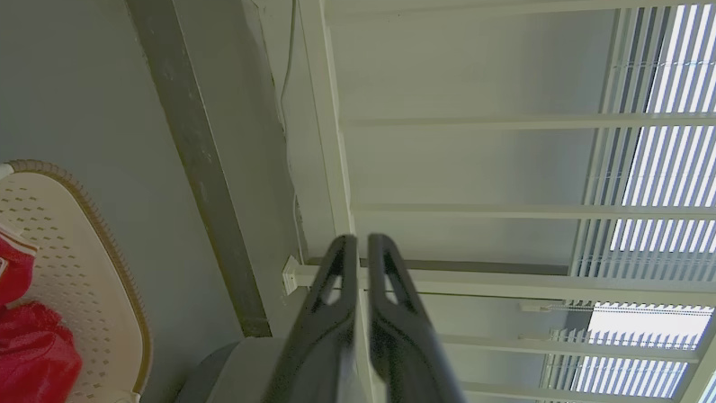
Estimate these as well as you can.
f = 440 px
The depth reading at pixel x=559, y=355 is 46 inches.
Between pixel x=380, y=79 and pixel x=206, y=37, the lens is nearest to pixel x=206, y=37.
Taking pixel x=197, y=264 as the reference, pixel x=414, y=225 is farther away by 15 inches.
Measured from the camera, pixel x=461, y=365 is 49 inches away.
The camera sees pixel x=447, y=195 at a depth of 45 inches.
